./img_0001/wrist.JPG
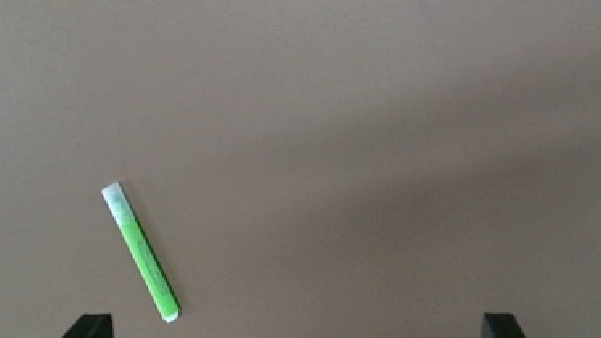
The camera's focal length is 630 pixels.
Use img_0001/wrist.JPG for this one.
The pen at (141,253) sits 41.9 cm from the gripper's fingertips.
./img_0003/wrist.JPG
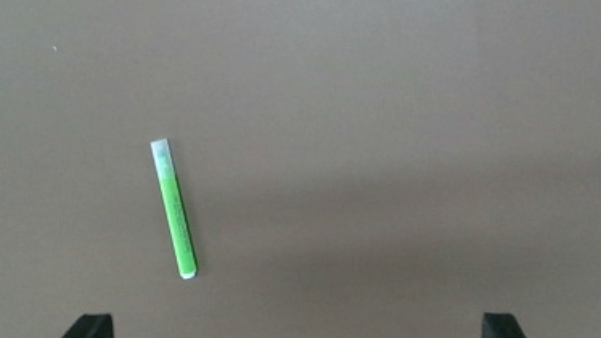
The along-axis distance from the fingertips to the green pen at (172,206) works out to 40.4 cm.
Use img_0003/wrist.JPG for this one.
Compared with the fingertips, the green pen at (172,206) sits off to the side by 14.4 cm left.
